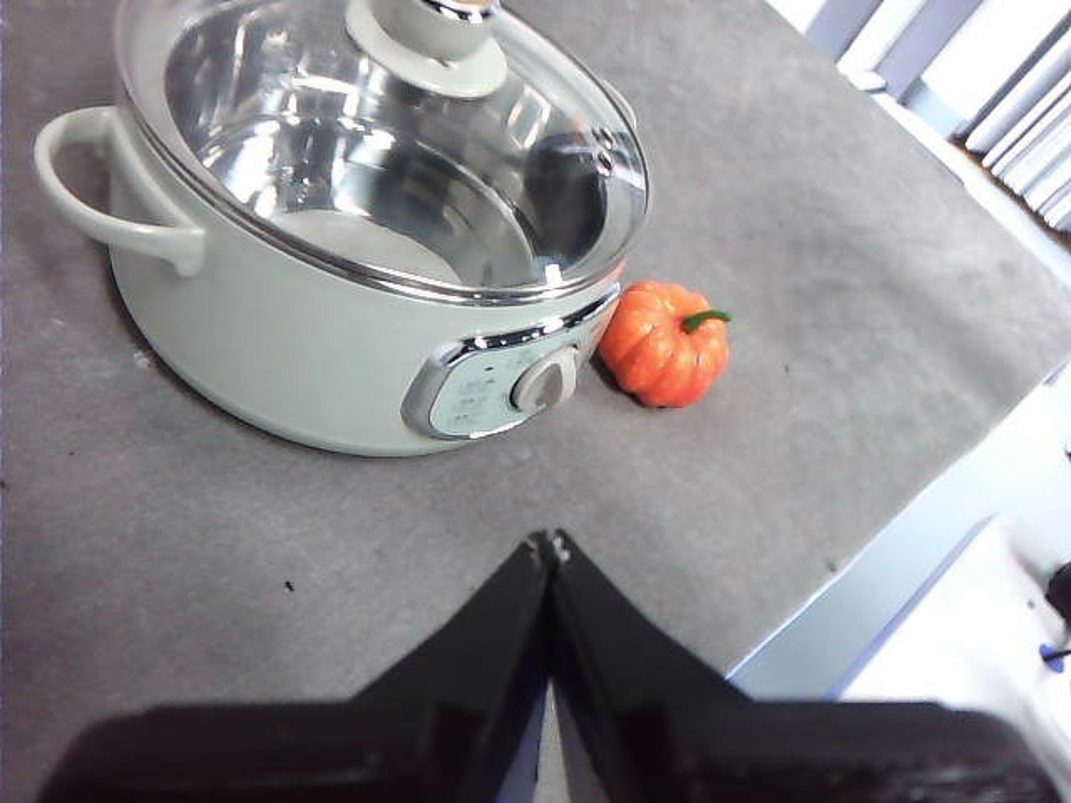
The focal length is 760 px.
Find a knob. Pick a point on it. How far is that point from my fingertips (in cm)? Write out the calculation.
Where the fingertips would meet: pixel (547, 555), depth ≈ 13.3 cm
Knob: pixel (544, 385), depth ≈ 34.4 cm
Forward = object depth - fingertip depth = 34.4 - 13.3 = 21.1 cm
Right of the fingertips ≈ -0.1 cm
Down from the fingertips ≈ -3.4 cm
Total distance = √(forward² + right² + down²) = √(21.1² + (-0.1)² + (-3.4)²) = 21.4 cm
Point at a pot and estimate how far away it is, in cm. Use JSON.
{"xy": [389, 193], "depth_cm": 46.3}
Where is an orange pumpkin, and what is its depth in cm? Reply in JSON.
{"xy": [663, 347], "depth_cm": 46.0}
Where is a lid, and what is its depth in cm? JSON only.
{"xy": [374, 154], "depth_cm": 44.3}
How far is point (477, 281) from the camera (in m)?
0.463
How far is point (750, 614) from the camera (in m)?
0.425
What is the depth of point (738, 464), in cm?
49.1
